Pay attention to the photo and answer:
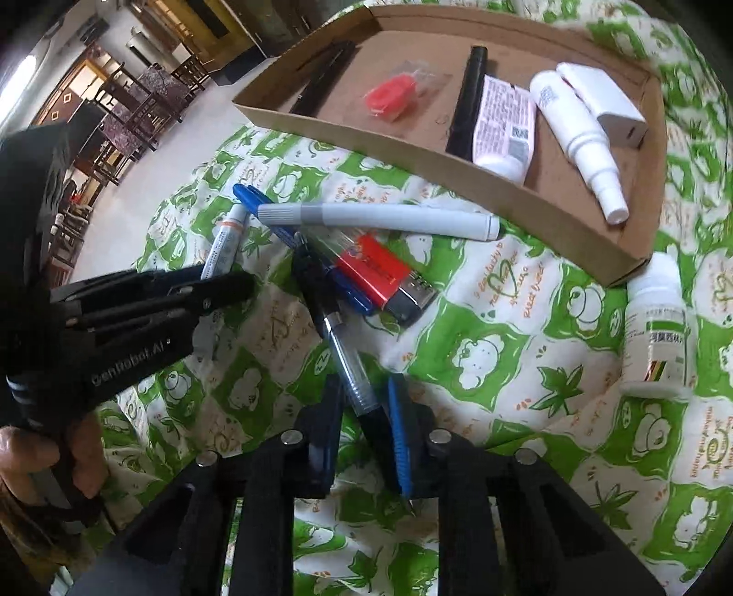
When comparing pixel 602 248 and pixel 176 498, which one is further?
pixel 602 248

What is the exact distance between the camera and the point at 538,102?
10.8 cm

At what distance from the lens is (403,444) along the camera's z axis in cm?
7.6

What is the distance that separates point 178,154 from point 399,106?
2224 millimetres

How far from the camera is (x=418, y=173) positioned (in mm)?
135

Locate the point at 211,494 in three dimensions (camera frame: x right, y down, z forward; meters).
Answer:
(-0.038, 0.046, 0.051)

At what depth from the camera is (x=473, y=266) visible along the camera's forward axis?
0.402 feet

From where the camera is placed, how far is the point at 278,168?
175 millimetres

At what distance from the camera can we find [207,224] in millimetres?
177

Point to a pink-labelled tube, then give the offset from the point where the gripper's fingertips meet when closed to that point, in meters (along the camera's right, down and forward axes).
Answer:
(504,124), offset (0.074, -0.136, -0.015)

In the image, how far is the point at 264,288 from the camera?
0.154 metres

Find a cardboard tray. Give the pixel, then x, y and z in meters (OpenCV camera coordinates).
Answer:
(412,156), at (0.022, -0.072, 0.119)

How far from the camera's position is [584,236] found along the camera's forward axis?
3.24 inches

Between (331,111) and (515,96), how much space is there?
0.133m

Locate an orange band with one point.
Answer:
(231, 224)

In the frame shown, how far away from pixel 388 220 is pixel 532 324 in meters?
0.082

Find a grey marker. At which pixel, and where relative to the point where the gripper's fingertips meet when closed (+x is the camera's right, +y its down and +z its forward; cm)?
(380,218), offset (0.6, -8.0, 0.1)

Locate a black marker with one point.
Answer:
(467, 101)

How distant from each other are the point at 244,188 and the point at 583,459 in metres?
0.247

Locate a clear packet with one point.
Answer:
[390,96]

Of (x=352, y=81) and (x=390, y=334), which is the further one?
(x=352, y=81)

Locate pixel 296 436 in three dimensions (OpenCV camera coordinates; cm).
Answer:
(-2.1, 3.8, 7.7)

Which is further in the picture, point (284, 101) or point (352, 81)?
point (284, 101)
